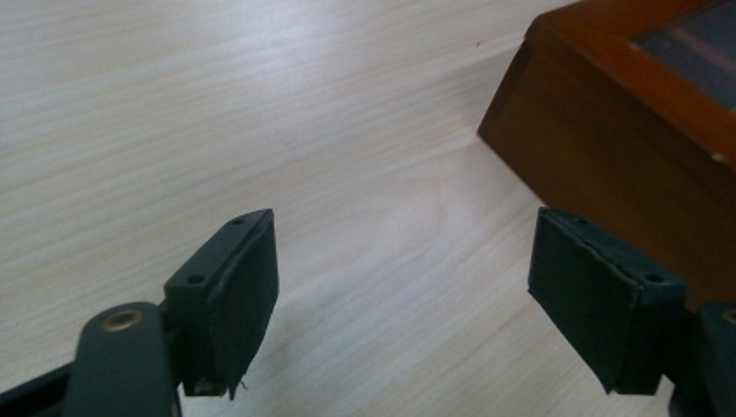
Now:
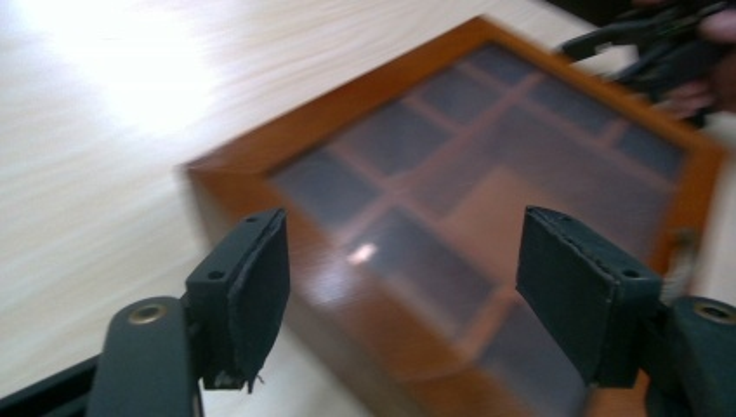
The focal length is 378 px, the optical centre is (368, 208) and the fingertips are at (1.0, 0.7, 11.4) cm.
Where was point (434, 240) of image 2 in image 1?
out of view
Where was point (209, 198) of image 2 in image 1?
[573, 55]
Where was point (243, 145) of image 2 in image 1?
[607, 6]
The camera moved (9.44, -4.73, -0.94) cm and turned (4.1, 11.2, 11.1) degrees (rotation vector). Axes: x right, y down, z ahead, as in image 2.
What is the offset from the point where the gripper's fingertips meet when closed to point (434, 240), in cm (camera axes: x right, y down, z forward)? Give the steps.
In image 1: out of view, so can't triangulate
Estimated depth ≈ 16.7 cm
Right of the camera = (x - centre x) * depth / focal length = (434 - 368) * 16.7 / 378 = 2.9 cm
Down from the camera = (y - centre y) * depth / focal length = (240 - 208) * 16.7 / 378 = 1.4 cm
From the fingertips = (right, down, depth) - fingertips = (2.9, 1.4, 16.7) - (1.0, 0.7, 11.4) = (1.9, 0.7, 5.3) cm
Between the fingers? no
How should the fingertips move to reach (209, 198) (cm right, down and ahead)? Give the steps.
In image 1: (573, 55)
Lens distortion: small
With the camera's turn undone = (573, 55) rotated by (-4.1, -11.2, -11.1) degrees = (455, 69)
Parallax in x = 455 - 209 = 246 px
Pixels from centre = 455 - 368 = 87 px
Depth = (focal length * move right - pixels from centre * move ahead) / parallax = (378 * 9.44 - 87 * (-0.94)) / 246 = (3568.32 - (-81.78)) / 246 = 3650.1 / 246 = 14.8 cm
Right of the camera = (x - centre x) * depth / focal length = (209 - 368) * 14.8 / 378 = -6.2 cm
Down from the camera = (y - centre y) * depth / focal length = (198 - 208) * 14.8 / 378 = -0.4 cm
From the fingertips = (right, down, depth) - fingertips = (-6.2, -0.4, 14.8) - (1.0, 0.7, 11.4) = (-7.2, -1.1, 3.4) cm
Between the fingers? no
